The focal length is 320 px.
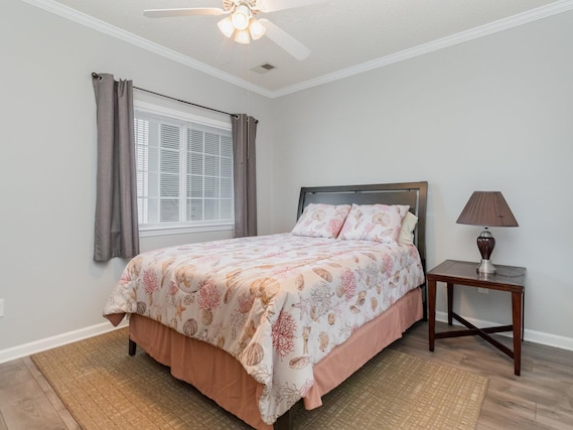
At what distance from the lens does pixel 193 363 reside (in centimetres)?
183

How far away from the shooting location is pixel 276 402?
1.38 metres

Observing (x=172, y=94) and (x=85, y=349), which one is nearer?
(x=85, y=349)

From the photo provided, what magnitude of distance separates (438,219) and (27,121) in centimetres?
361

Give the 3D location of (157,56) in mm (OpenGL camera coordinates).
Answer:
(-1319, 1621, -3284)

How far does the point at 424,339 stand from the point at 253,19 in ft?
9.06

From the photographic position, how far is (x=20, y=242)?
2467 millimetres

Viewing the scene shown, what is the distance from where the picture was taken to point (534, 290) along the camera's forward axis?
2.58 meters

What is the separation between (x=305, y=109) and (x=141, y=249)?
2.62 metres

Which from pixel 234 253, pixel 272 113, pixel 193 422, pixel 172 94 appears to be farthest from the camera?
pixel 272 113

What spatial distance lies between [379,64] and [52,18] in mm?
3021

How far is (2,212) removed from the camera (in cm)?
238

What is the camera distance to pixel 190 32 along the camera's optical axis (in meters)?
2.97

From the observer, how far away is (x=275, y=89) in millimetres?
4373

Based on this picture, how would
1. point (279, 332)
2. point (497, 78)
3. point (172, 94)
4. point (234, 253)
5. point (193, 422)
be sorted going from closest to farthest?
1. point (279, 332)
2. point (193, 422)
3. point (234, 253)
4. point (497, 78)
5. point (172, 94)

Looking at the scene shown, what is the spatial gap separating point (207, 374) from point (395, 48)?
10.9ft

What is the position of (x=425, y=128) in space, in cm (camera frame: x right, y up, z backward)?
(140, 87, -315)

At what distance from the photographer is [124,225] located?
9.52 ft

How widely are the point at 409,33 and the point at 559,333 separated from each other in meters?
2.86

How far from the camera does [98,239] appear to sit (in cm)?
282

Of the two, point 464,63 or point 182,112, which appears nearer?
point 464,63

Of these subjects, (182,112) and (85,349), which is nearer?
(85,349)

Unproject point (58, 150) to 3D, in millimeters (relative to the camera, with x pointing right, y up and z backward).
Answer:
(-1860, 528, -2644)
